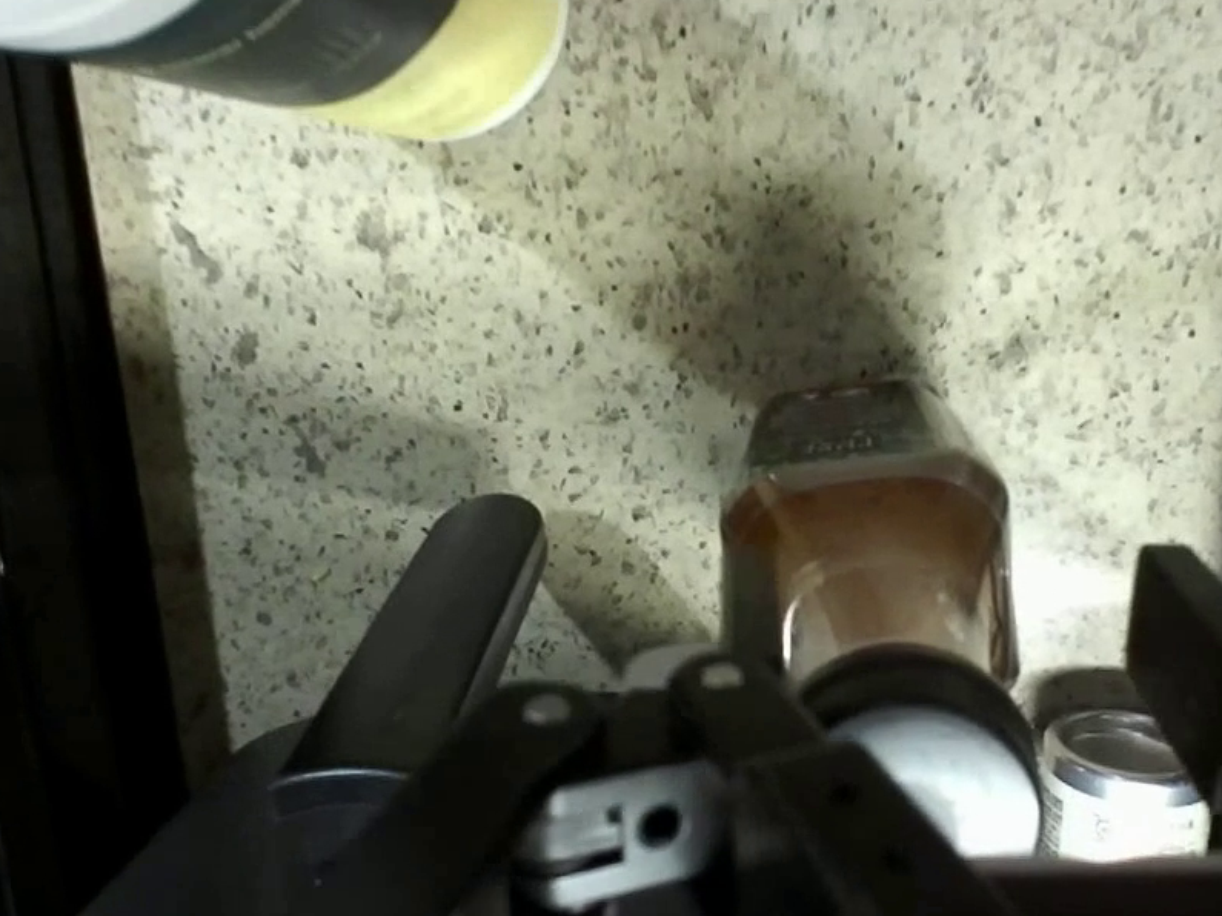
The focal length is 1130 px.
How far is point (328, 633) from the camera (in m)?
0.385
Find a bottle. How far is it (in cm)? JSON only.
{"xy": [867, 501], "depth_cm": 23.1}
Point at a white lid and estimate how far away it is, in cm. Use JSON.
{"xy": [26, 2], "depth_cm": 14.4}
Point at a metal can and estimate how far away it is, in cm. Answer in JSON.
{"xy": [1127, 809], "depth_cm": 34.0}
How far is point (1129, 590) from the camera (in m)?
0.374
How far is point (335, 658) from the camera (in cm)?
38.7
